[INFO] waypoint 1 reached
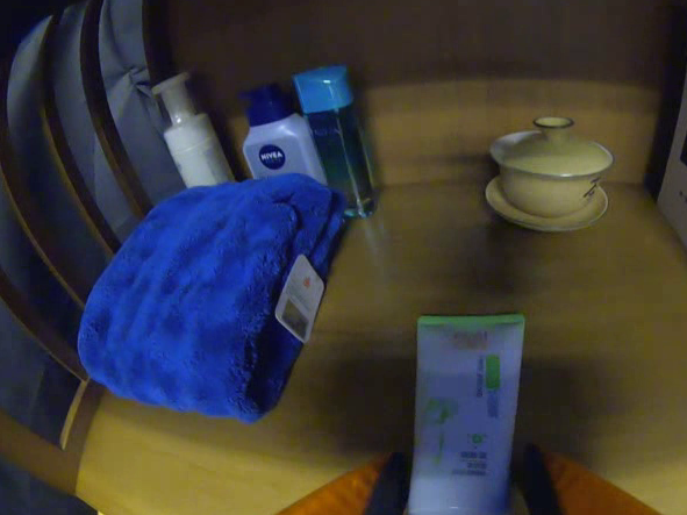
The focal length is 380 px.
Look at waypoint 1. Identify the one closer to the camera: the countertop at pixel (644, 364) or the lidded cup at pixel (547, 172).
the countertop

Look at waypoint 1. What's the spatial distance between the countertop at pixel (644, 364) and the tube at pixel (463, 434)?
10.9cm

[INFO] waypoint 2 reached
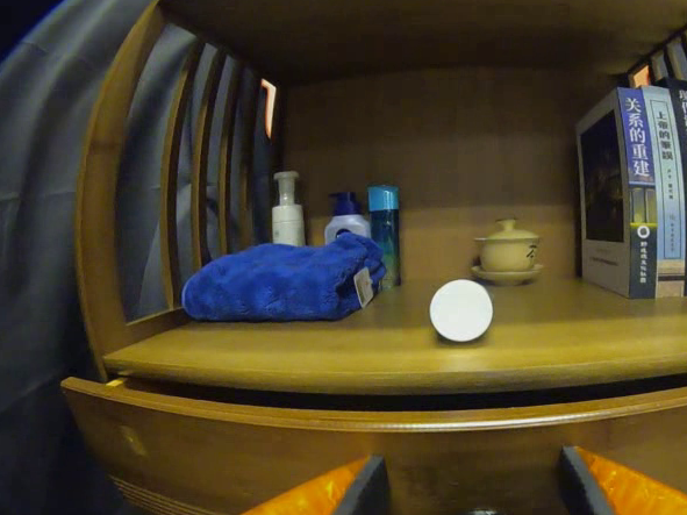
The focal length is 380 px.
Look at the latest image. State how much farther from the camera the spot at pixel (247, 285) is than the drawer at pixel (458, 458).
20.7cm

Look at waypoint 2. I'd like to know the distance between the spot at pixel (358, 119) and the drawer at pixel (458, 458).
53.7cm

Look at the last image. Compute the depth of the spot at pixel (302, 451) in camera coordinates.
14.5cm

